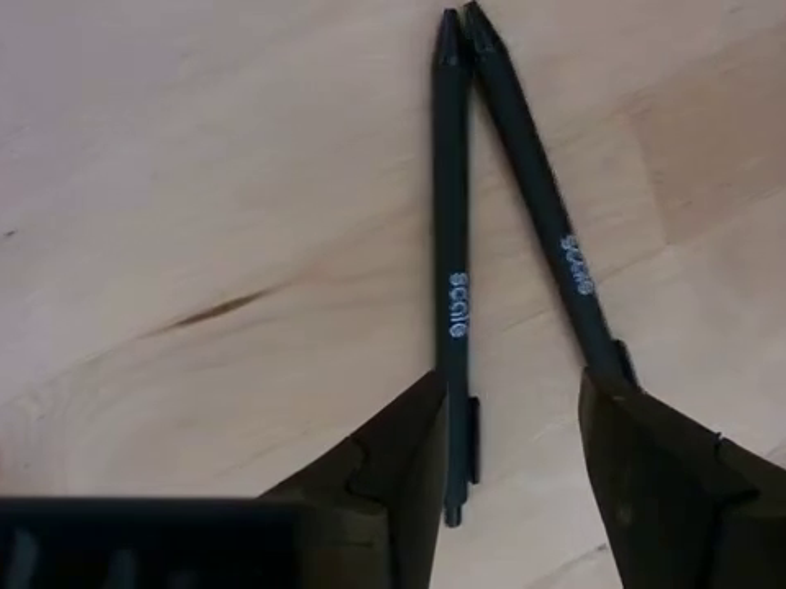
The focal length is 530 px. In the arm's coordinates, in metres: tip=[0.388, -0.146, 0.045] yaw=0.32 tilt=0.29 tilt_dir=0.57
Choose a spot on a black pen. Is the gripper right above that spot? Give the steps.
Black pen: pixel (451, 76)
Going straight down, the gripper lands at: (442, 321)
Gap right in the picture ~ 0.003 m
Gap up in the picture ~ 0.067 m
Picture right, in the arm's axes = (cos(yaw), sin(yaw)) = (cos(0.32), sin(0.32)) = (0.949, 0.315)
Picture up, in the arm's axes = (-sin(yaw), cos(yaw)) = (-0.315, 0.949)
Move = gap right * picture right + gap up * picture up = 0.003 * (0.949, 0.315) + 0.067 * (-0.315, 0.949) = (-0.018, 0.065) m
New position = tip + move = (0.388, -0.146) + (-0.018, 0.065) = (0.370, -0.081) m
Length of the move = sqrt((-0.018)**2 + 0.065**2) = 0.067 m
Lined up (within 0.02 m)? 0.067 >= 0.02, so no
